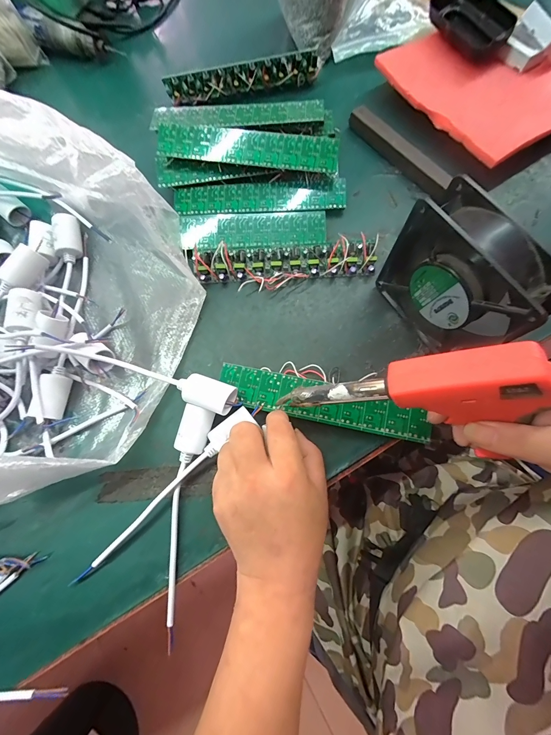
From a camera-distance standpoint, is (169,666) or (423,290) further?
(169,666)

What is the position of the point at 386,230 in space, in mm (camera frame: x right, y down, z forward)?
(132, -162, 347)

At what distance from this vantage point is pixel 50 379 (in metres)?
0.292

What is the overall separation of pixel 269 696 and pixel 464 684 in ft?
0.402

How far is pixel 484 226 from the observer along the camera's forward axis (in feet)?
0.674

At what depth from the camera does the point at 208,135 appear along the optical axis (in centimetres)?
33.3

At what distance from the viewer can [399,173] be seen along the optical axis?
360 millimetres

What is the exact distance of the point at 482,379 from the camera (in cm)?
16.6

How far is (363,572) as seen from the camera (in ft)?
1.109

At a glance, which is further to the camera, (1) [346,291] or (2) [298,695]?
(1) [346,291]

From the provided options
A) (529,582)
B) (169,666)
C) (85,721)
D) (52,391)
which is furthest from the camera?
(169,666)

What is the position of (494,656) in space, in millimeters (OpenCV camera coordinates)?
(142, 187, 191)

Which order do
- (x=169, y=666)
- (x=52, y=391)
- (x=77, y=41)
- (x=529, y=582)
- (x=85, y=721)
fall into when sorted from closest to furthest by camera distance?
(x=529, y=582) → (x=52, y=391) → (x=77, y=41) → (x=85, y=721) → (x=169, y=666)

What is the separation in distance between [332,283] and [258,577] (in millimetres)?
284

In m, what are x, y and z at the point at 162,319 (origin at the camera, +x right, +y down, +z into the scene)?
(-0.121, -0.051, 0.316)

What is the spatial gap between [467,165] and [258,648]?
0.511 metres

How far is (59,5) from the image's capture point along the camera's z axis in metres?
0.428

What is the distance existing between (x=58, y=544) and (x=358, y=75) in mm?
652

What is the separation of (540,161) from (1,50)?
2.441 feet

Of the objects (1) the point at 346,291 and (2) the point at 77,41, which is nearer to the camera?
(1) the point at 346,291

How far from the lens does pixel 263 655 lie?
0.640 feet

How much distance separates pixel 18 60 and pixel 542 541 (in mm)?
860

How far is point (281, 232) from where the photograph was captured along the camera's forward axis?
1.100 ft
